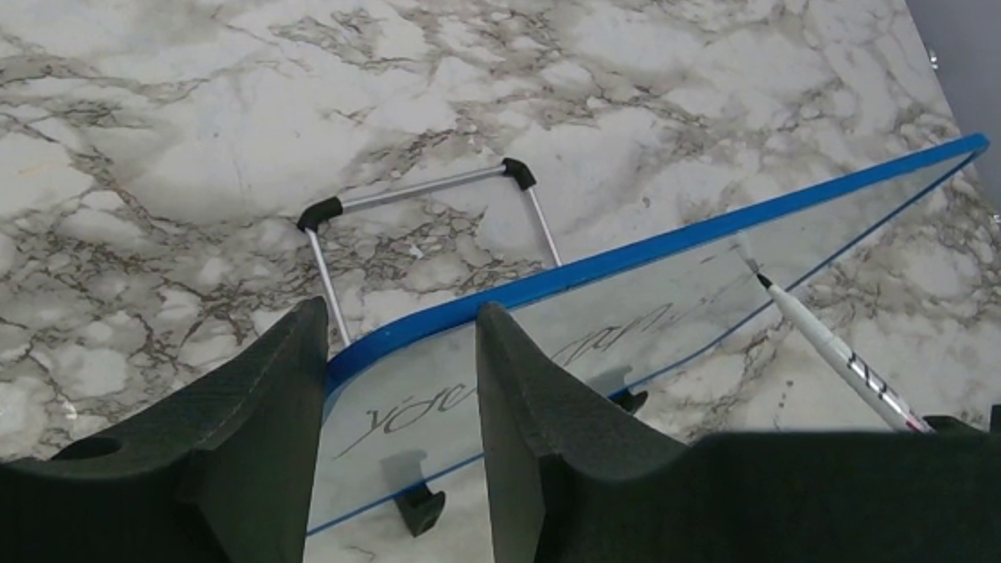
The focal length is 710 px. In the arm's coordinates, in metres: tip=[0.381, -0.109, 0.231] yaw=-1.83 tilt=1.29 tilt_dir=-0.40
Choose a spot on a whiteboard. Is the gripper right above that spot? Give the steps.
Whiteboard: pixel (417, 400)
Spot straight below the gripper: (400, 318)
Error right in the picture ≈ 0.024 m
Error up in the picture ≈ -0.009 m
Picture right, in the arm's axes = (cos(yaw), sin(yaw)) = (cos(-1.83), sin(-1.83)) = (-0.256, -0.967)
Picture up, in the arm's axes = (-sin(yaw), cos(yaw)) = (0.967, -0.256)
Move = error right · picture right + error up · picture up = 0.024 · (-0.256, -0.967) + (-0.009) · (0.967, -0.256) = (-0.015, -0.021) m
Target = tip + move = (0.381, -0.109) + (-0.015, -0.021) = (0.366, -0.130) m
Distance to move = √((-0.015)² + (-0.021)²) = 0.026 m
Lined up (within 0.02 m)? 0.026 ≥ 0.02, so no
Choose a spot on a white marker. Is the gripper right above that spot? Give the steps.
White marker: pixel (840, 355)
Spot straight below the gripper: (400, 318)
Error right in the picture ≈ 0.199 m
Error up in the picture ≈ 0.018 m, ignoring height (the point only appears below the landing spot because of the viewpoint)
Picture right, in the arm's axes = (cos(yaw), sin(yaw)) = (cos(-1.83), sin(-1.83)) = (-0.256, -0.967)
Picture up, in the arm's axes = (-sin(yaw), cos(yaw)) = (0.967, -0.256)
Move = error right · picture right + error up · picture up = 0.199 · (-0.256, -0.967) + 0.018 · (0.967, -0.256) = (-0.034, -0.197) m
Target = tip + move = (0.381, -0.109) + (-0.034, -0.197) = (0.347, -0.306) m
Distance to move = √((-0.034)² + (-0.197)²) = 0.200 m
Lined up (within 0.02 m)? 0.200 ≥ 0.02, so no
